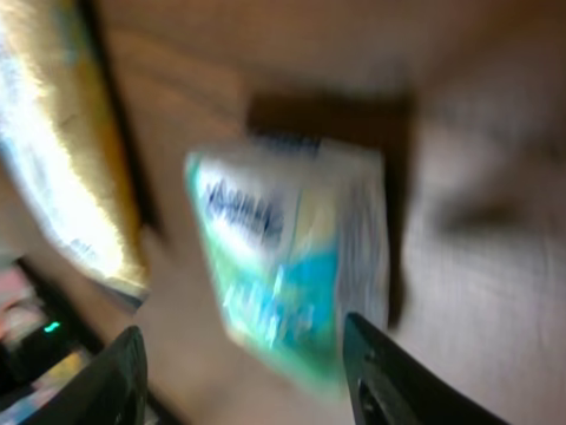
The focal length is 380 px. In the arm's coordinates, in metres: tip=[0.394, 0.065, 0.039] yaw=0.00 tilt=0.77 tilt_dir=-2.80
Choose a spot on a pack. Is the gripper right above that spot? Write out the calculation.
Pack: at (290, 266)
Where the gripper would land: (274, 310)
Gap right in the image ≈ 0.001 m
Gap up in the image ≈ 0.014 m
Image right, in the arm's axes = (cos(yaw), sin(yaw)) = (cos(0.00), sin(0.00)) = (1.000, 0.000)
Image up, in the arm's axes = (-sin(yaw), cos(yaw)) = (0.000, 1.000)
Move = gap right * image right + gap up * image up = 0.001 * (1.000, 0.000) + 0.014 * (0.000, 1.000) = (0.001, 0.014) m
Target = tip + move = (0.394, 0.065) + (0.001, 0.014) = (0.395, 0.079) m
Length of the move = sqrt(0.001^2 + 0.014^2) = 0.014 m
Lined up (within 0.02 m)? 0.014 < 0.02, so yes
